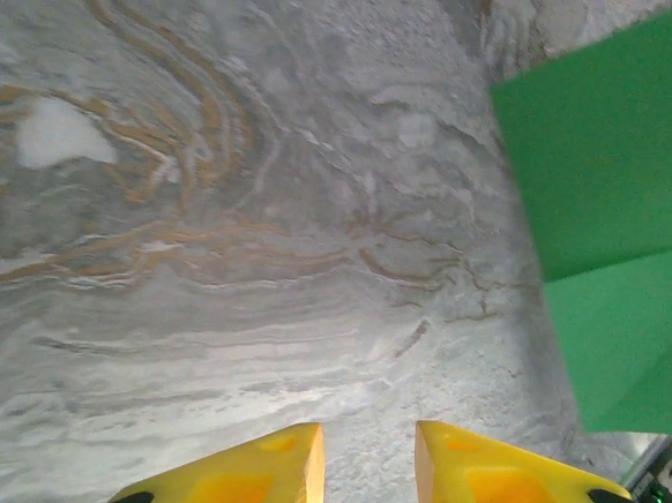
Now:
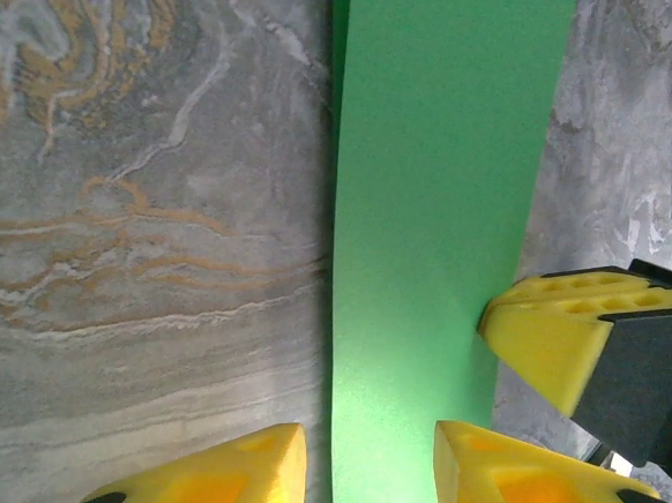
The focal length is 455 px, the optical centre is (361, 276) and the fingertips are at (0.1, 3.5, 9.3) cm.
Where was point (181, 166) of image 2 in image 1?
[262, 202]
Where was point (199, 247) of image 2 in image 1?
[274, 243]
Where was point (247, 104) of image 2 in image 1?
[290, 169]
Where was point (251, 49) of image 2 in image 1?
[288, 142]
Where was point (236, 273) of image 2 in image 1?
[294, 258]
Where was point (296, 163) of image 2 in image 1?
[320, 196]
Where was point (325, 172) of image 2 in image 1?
[338, 200]
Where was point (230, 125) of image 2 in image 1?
[282, 180]
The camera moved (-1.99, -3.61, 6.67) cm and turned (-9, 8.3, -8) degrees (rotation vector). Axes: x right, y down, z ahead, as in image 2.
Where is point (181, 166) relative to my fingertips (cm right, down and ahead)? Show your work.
In image 1: (262, 202)
Lens distortion: small
With the camera's turn undone = (262, 202) rotated by (9, -8.3, 8) degrees = (202, 102)
Shift in y = 102 - 166 = -64 px
Pixels from centre = 102 - 276 = -174 px
Depth = (focal length × move down - pixels from centre × move ahead) / shift = (455 × (-3.61) - (-174) × 6.67) / (-64) = (-1642.55 - (-1160.58)) / (-64) = -481.97 / (-64) = 7.5 cm
Right of the camera = (x - centre x) × depth / focal length = (181 - 361) × 7.5 / 455 = -3.0 cm
Down from the camera = (y - centre y) × depth / focal length = (166 - 276) × 7.5 / 455 = -1.8 cm
Offset = (right, down, depth) - fingertips = (-3.0, -1.8, 7.5) - (0.1, 3.5, 9.3) = (-3.1, -5.3, -1.8) cm
Between the fingers? no
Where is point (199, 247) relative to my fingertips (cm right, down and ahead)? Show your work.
In image 1: (274, 243)
Lens distortion: small
With the camera's turn undone = (274, 243) rotated by (9, -8.3, 8) degrees = (211, 149)
Shift in y = 149 - 247 = -98 px
Pixels from centre = 149 - 276 = -127 px
Depth = (focal length × move down - pixels from centre × move ahead) / shift = (455 × (-3.61) - (-127) × 6.67) / (-98) = (-1642.55 - (-847.09)) / (-98) = -795.46 / (-98) = 8.1 cm
Right of the camera = (x - centre x) × depth / focal length = (199 - 361) × 8.1 / 455 = -2.9 cm
Down from the camera = (y - centre y) × depth / focal length = (247 - 276) × 8.1 / 455 = -0.5 cm
Offset = (right, down, depth) - fingertips = (-2.9, -0.5, 8.1) - (0.1, 3.5, 9.3) = (-3.0, -4.0, -1.2) cm
Between the fingers? no
